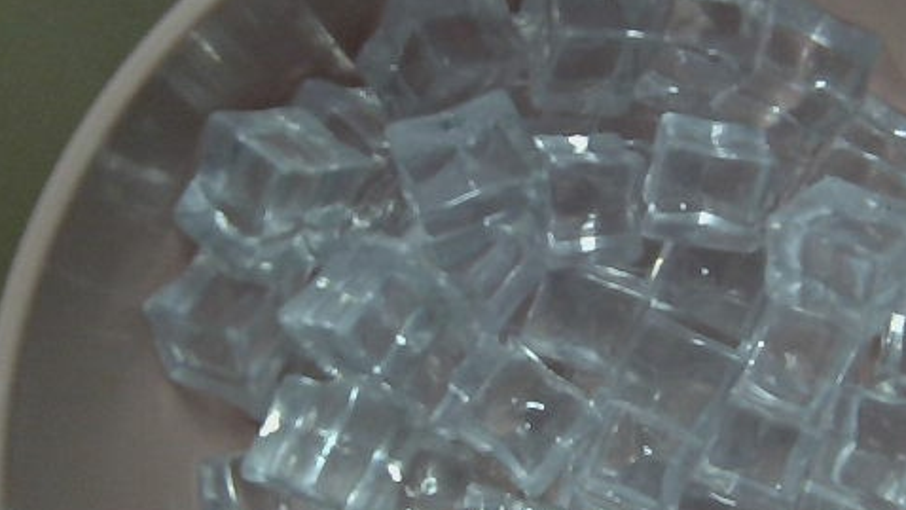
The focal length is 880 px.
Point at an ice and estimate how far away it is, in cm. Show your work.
Pixel: (444, 46)
Edge pixels: (358, 67), (509, 15)
Size in pixels = sqrt((509 - 358)**2 + (67 - 15)**2) = 160 px
True size ~ 2.9 cm
Depth = focal length * true size / size in pixels = 880 * 2.9 / 160 = 15.9 cm
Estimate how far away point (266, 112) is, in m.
0.151
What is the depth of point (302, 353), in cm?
16.1
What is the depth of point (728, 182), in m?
0.174
